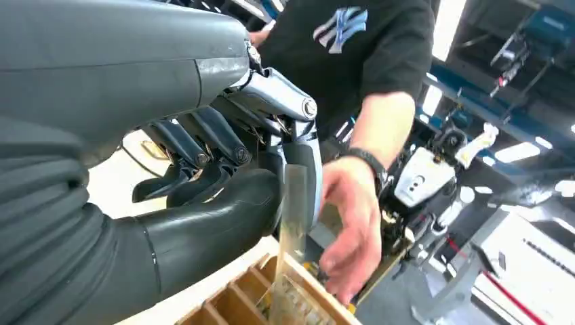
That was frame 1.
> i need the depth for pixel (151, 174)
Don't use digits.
Fifty-three centimetres
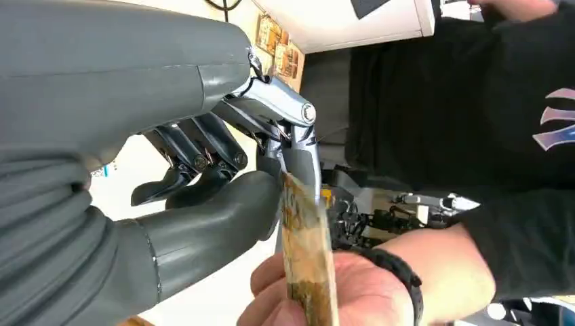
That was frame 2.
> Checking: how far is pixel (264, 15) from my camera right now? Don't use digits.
Forty-eight centimetres
